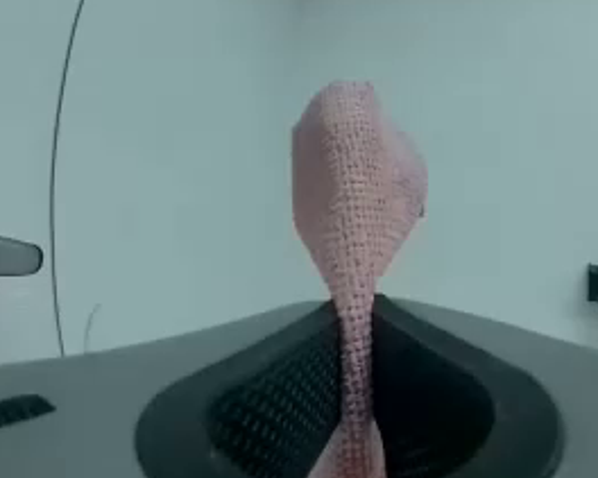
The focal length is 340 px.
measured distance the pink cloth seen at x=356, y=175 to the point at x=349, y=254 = 2.5 centimetres.
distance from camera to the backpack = No backpack in this image.
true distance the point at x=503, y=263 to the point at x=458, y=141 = 36.5 centimetres.
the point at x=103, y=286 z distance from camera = 81.7 centimetres.
